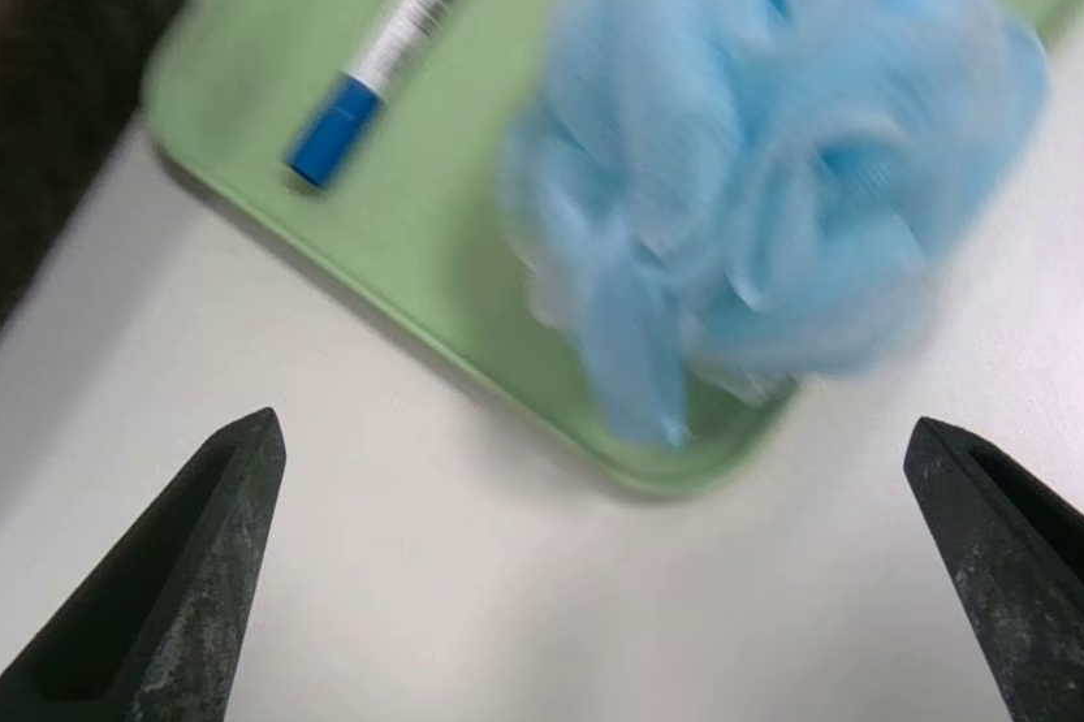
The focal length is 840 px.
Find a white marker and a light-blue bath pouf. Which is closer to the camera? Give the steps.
White marker: pixel (367, 86), depth ~ 29.1 cm
Light-blue bath pouf: pixel (759, 191), depth ~ 17.1 cm
Compare the depths: 17.1 < 29.1
Closer: light-blue bath pouf
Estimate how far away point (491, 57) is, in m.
0.299
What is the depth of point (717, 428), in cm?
26.8
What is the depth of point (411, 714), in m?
0.278
